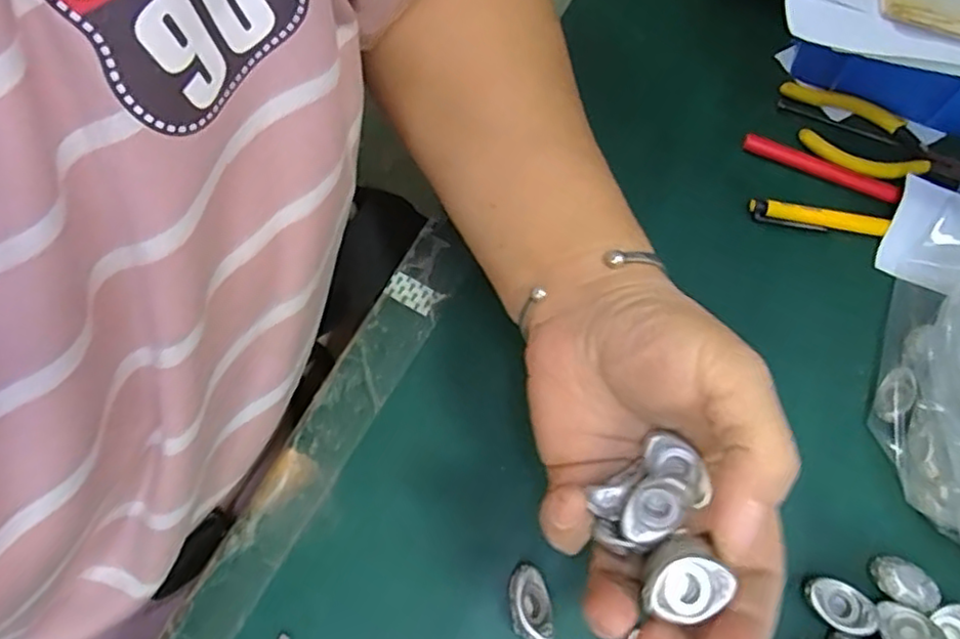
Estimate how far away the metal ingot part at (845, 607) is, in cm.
26.0
